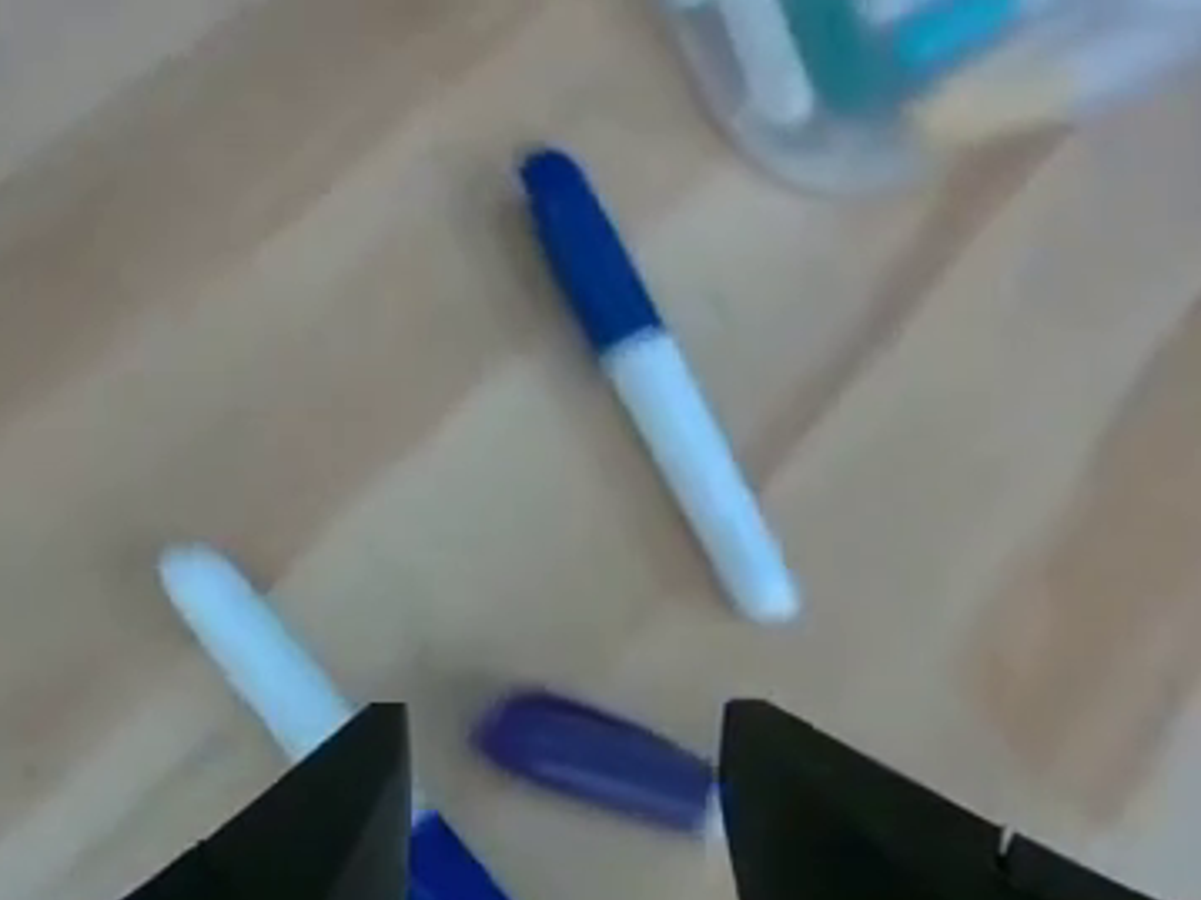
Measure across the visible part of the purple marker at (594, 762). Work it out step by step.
Actual size: about 1.4 cm
Endpoints: (580, 801), (612, 713)
Size in pixels = sqrt((612 - 580)^2 + (801 - 713)^2) = 94 px
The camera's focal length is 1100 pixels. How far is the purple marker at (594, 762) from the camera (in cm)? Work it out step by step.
Depth = focal length * actual size / size in pixels = 1100 * 1.4 / 94 = 16.4 cm
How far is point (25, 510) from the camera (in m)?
0.159
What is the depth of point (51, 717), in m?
0.152
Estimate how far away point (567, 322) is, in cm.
18.9
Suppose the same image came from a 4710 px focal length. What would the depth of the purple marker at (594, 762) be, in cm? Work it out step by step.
Depth = focal length * actual size / size in pixels = 4710 * 1.4 / 94 = 70.1 cm
